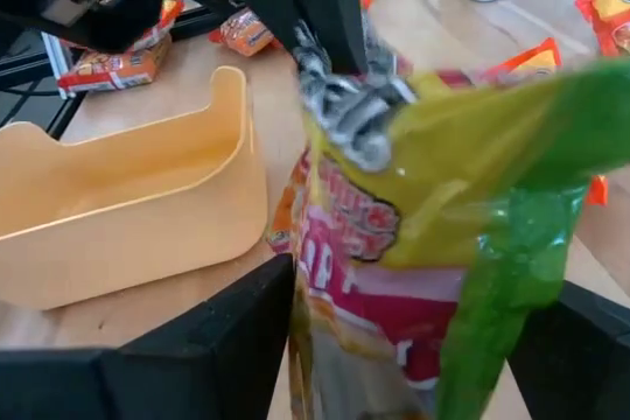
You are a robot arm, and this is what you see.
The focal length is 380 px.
Query: How far is the yellow bin near (130, 208) from my fingertips? I need it in centimeters.
Result: 14.9
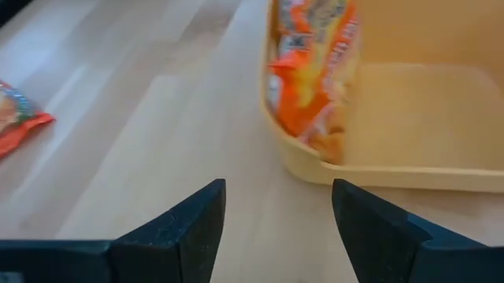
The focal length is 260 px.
Query: How far is the packet near (21, 117) from my fingertips? I need it in centimeters.
Result: 25.0
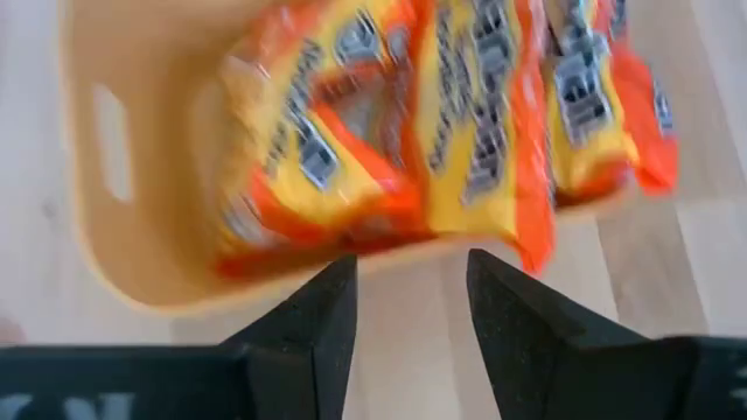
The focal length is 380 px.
Query: How far is the orange Maruchan packet near (475, 132) from my fingertips? I need it in centimeters.
Result: 5.3
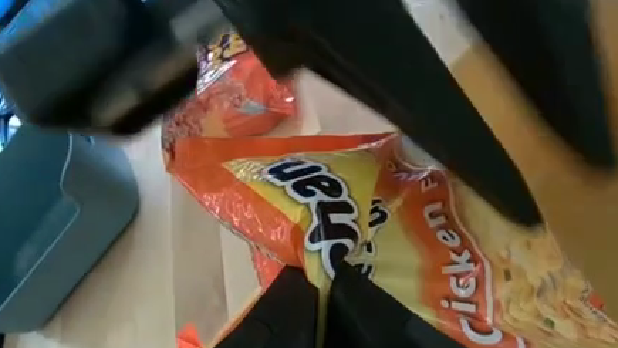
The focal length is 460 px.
Query: How far is the orange-yellow Maruchan packet near (327, 199) from my fingertips? I need it in centimeters.
Result: 1.8
